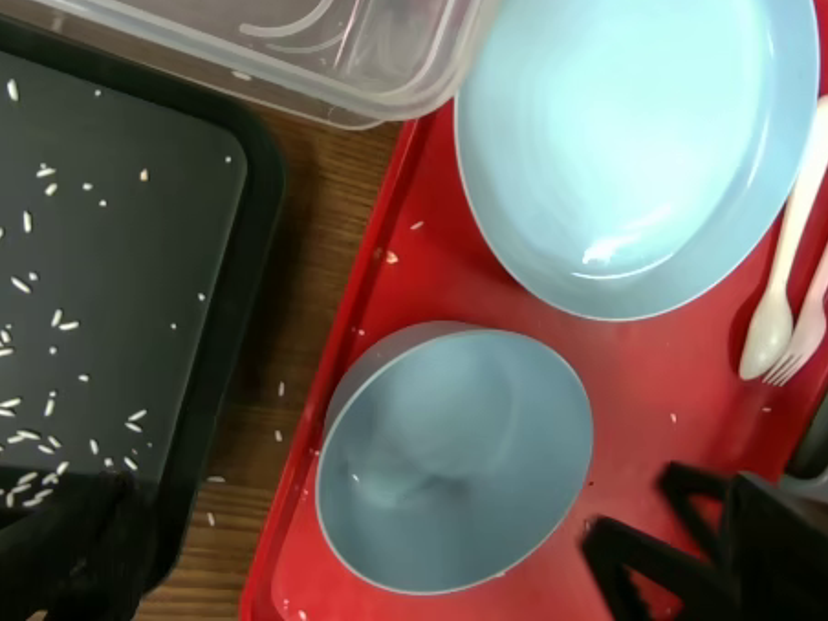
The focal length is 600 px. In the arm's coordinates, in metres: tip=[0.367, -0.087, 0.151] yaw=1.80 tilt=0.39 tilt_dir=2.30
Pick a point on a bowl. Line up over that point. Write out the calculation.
Bowl: at (455, 466)
Going straight down, the gripper lands at: (299, 273)
Offset right in the image ≈ 0.070 m
Offset up in the image ≈ -0.102 m
Image right, in the arm's axes = (cos(yaw), sin(yaw)) = (cos(1.80), sin(1.80)) = (-0.227, 0.974)
Image up, in the arm's axes = (-sin(yaw), cos(yaw)) = (-0.974, -0.227)
Move = offset right * image right + offset up * image up = 0.070 * (-0.227, 0.974) + (-0.102) * (-0.974, -0.227) = (0.083, 0.091) m
Goal = tip + move = (0.367, -0.087) + (0.083, 0.091) = (0.450, 0.004) m
Distance to move = sqrt(0.083^2 + 0.091^2) = 0.123 m
Lined up to begin with (within 0.02 m)? 0.123 >= 0.02, so no
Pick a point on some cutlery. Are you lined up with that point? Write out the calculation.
Cutlery: at (794, 222)
Going straight down, the gripper lands at: (299, 273)
Offset right in the image ≈ 0.262 m
Offset up in the image ≈ 0.012 m
Image right, in the arm's axes = (cos(yaw), sin(yaw)) = (cos(1.80), sin(1.80)) = (-0.227, 0.974)
Image up, in the arm's axes = (-sin(yaw), cos(yaw)) = (-0.974, -0.227)
Move = offset right * image right + offset up * image up = 0.262 * (-0.227, 0.974) + 0.012 * (-0.974, -0.227) = (-0.071, 0.252) m
Goal = tip + move = (0.367, -0.087) + (-0.071, 0.252) = (0.296, 0.165) m
Distance to move = sqrt((-0.071)^2 + 0.252^2) = 0.262 m
Lined up (within 0.02 m)? 0.262 >= 0.02, so no
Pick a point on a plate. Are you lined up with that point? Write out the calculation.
Plate: at (638, 127)
Going straight down, the gripper lands at: (299, 273)
Offset right in the image ≈ 0.155 m
Offset up in the image ≈ 0.059 m
Image right, in the arm's axes = (cos(yaw), sin(yaw)) = (cos(1.80), sin(1.80)) = (-0.227, 0.974)
Image up, in the arm's axes = (-sin(yaw), cos(yaw)) = (-0.974, -0.227)
Move = offset right * image right + offset up * image up = 0.155 * (-0.227, 0.974) + 0.059 * (-0.974, -0.227) = (-0.093, 0.138) m
Goal = tip + move = (0.367, -0.087) + (-0.093, 0.138) = (0.274, 0.051) m
Distance to move = sqrt((-0.093)^2 + 0.138^2) = 0.166 m
Lined up (within 0.02 m)? 0.166 >= 0.02, so no
